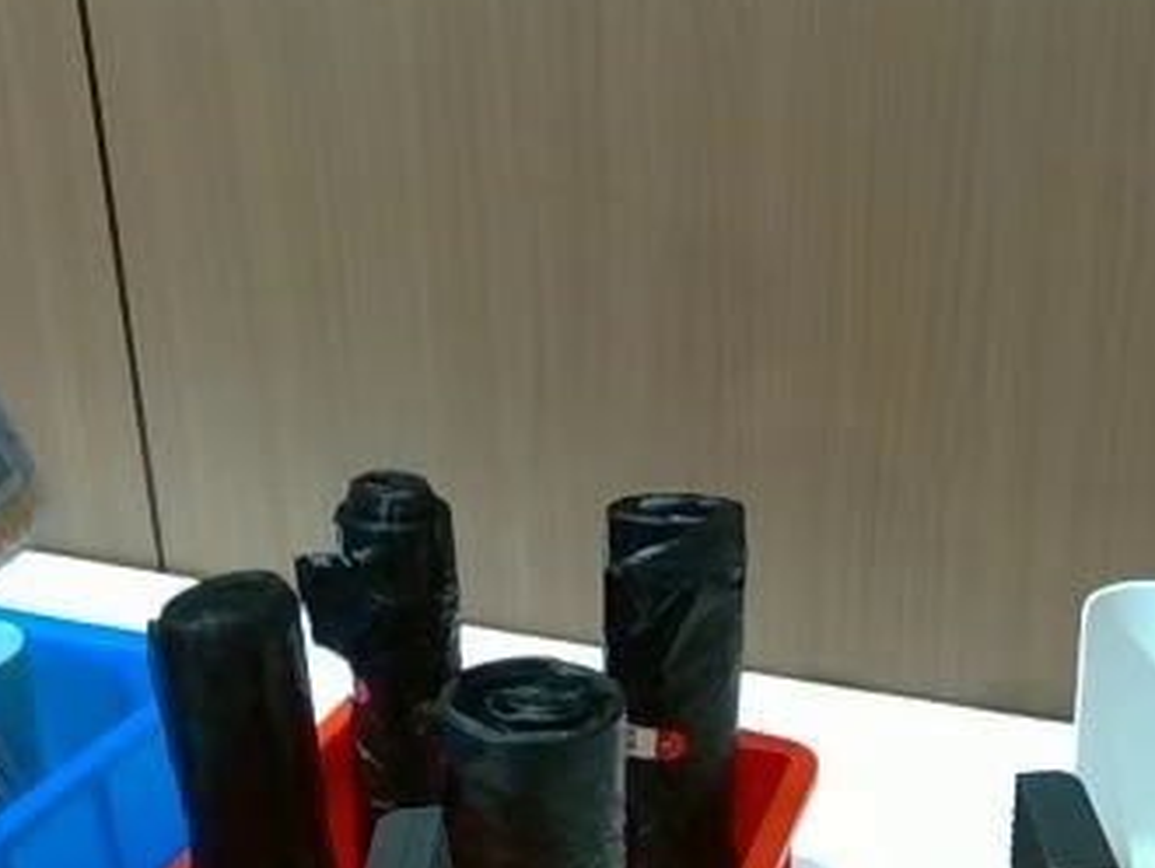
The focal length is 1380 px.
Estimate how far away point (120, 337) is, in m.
0.715
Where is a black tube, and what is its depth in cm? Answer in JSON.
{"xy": [229, 635], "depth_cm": 37.0}
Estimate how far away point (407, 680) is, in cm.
46.5
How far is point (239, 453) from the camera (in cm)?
71.5
